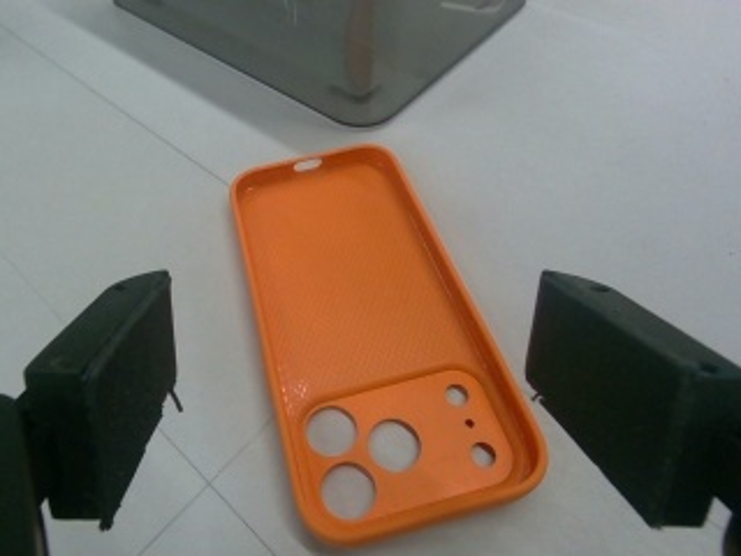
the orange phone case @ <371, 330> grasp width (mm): 76
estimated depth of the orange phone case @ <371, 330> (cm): 18.6
